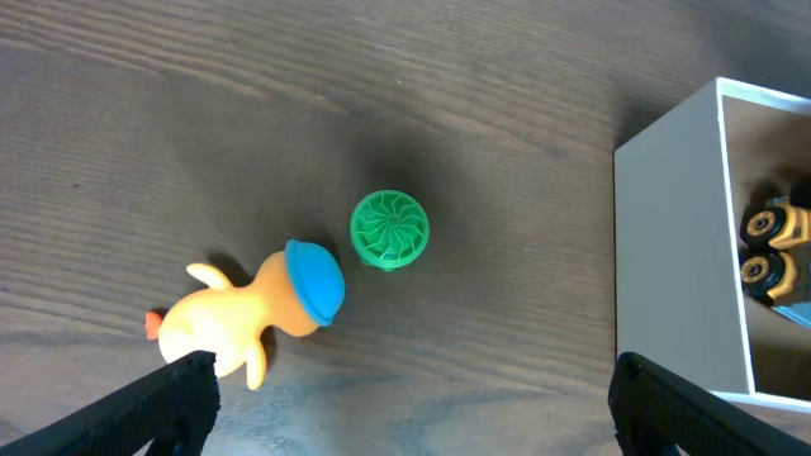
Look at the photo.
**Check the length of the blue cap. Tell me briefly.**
It's 0.049m long.

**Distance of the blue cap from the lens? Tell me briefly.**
Roughly 0.233m from the viewpoint.

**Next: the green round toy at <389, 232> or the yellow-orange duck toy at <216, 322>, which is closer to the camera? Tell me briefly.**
Pretty sure it's the yellow-orange duck toy.

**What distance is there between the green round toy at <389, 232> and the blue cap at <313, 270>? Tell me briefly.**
Around 0.056m.

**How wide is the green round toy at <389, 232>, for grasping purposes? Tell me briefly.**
About 0.051m across.

